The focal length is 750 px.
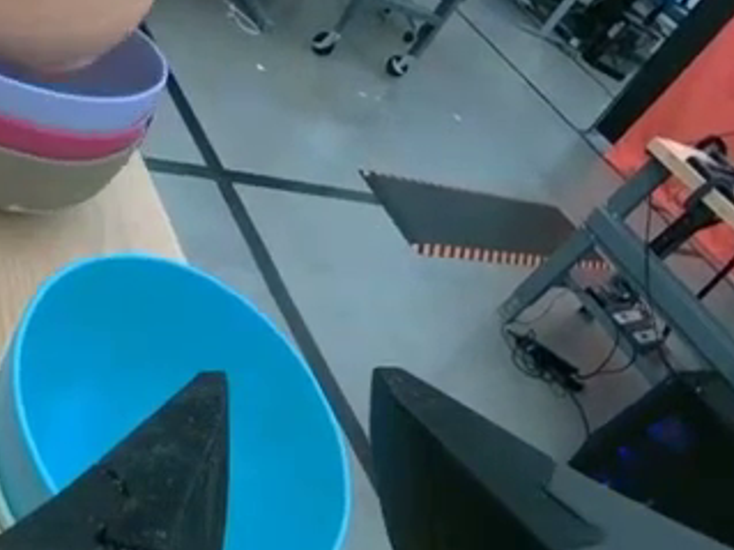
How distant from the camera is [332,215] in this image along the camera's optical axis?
9.128ft

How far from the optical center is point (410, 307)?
2.654 metres

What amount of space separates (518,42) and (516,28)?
300mm

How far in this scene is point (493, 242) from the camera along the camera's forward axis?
3402 mm

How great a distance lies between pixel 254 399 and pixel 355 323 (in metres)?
2.068

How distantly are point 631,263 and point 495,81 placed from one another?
2.922m

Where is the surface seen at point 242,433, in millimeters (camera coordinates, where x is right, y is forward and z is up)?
(-55, 327, -71)

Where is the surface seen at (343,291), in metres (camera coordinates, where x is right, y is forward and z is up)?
(-0.085, 2.488, -0.054)

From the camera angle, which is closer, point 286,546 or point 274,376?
point 286,546

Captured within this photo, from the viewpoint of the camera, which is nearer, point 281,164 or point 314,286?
point 314,286

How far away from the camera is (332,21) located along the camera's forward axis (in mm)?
4310

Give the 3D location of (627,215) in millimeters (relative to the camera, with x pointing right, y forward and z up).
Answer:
(852, 2722, 201)

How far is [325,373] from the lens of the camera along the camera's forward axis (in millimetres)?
2136

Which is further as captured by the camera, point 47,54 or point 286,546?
point 47,54

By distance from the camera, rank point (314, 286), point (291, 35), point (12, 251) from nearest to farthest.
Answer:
point (12, 251), point (314, 286), point (291, 35)

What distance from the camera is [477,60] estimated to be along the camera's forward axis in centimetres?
540.6

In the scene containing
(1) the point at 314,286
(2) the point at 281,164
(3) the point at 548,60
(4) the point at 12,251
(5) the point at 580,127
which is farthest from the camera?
(3) the point at 548,60

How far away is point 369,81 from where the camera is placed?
3.962 meters

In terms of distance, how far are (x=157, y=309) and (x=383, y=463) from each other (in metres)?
0.237

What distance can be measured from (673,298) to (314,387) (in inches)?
94.19

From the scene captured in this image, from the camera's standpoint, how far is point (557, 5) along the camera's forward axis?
6.735 m

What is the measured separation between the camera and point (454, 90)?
459.6 centimetres

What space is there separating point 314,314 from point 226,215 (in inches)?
17.38
